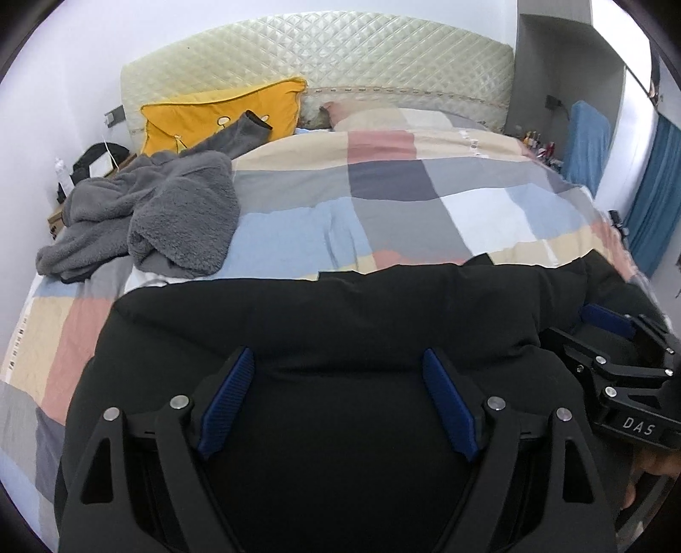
In terms of distance to the camera, which is greater: point column 484, row 83 or point column 375, row 365?
=> Point column 484, row 83
Say the depth of point column 261, row 394.
=> 10.5 cm
Could you check which is nearer to the camera, point column 143, row 131 or point column 264, row 320?
=> Point column 264, row 320
Estimate the true distance between point column 143, row 131 and point column 484, row 83.
=> 146.9 cm
Tell me the distance between point column 513, row 329 and point column 267, row 406.
=> 12.7 cm
